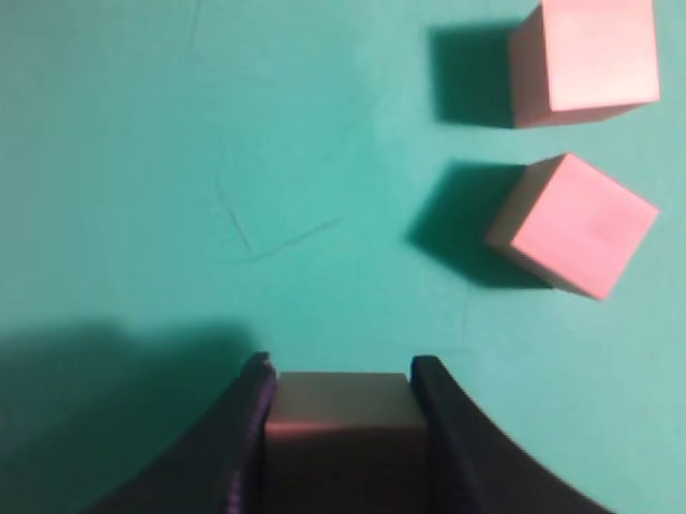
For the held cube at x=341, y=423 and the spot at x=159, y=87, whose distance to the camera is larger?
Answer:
the spot at x=159, y=87
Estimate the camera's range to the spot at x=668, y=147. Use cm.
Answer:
17.6 centimetres
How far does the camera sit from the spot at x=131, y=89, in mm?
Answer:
173 millimetres
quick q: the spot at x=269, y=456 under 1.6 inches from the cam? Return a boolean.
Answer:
false
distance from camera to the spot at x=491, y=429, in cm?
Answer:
8.7 centimetres
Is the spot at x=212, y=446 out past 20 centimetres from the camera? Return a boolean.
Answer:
false
